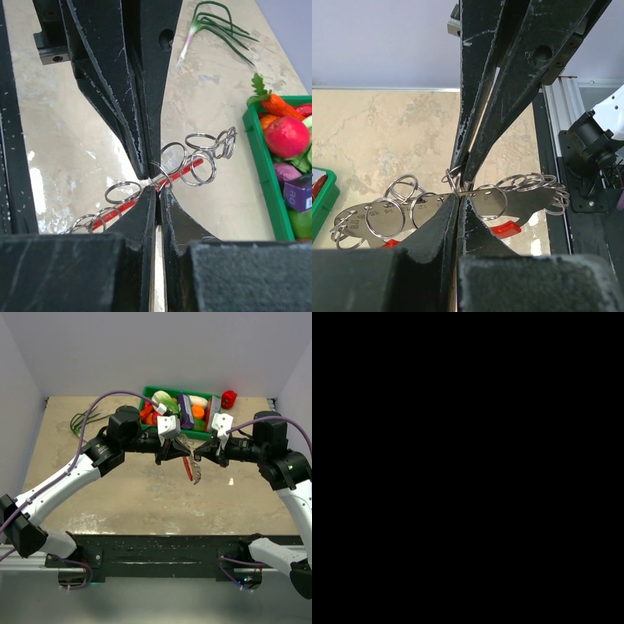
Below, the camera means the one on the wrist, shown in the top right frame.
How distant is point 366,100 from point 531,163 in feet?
1.494

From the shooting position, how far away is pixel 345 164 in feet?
1.861

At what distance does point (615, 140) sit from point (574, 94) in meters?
0.302

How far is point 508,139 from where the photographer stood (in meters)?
0.595

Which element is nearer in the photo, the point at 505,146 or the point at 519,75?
the point at 519,75

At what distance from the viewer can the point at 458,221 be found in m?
0.103

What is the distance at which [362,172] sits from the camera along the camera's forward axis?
0.554 metres

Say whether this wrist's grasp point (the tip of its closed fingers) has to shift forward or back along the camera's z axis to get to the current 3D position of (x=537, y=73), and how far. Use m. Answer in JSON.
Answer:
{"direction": "back", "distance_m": 0.040}

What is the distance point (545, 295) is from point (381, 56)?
0.742 m

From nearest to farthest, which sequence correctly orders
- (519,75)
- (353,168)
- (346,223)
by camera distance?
(519,75)
(346,223)
(353,168)

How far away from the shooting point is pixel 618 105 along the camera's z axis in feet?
1.249

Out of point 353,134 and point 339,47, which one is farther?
point 339,47

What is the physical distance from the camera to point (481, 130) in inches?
5.03

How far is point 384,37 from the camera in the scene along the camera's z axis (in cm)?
63.1

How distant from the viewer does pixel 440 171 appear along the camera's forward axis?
55.1 centimetres

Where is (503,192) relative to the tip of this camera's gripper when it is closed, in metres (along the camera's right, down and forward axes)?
(0.027, -0.002, 0.014)

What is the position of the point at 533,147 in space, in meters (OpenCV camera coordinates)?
(0.152, -0.019, 0.580)

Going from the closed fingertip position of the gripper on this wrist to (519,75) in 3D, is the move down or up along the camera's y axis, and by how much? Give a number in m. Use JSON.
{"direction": "up", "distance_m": 0.061}

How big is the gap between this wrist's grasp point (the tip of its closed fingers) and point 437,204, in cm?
1.5

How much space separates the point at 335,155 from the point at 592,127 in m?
0.539

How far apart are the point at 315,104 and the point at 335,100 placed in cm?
5.2

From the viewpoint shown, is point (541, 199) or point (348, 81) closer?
point (541, 199)

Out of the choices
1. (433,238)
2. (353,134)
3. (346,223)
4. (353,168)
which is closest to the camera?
(433,238)

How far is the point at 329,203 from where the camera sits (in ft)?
1.623

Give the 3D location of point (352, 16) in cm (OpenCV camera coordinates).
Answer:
(-26.9, -32.5, 59.4)

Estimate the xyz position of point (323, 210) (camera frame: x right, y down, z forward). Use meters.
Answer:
(-0.273, 0.104, 0.480)

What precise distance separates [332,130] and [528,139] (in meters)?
0.473
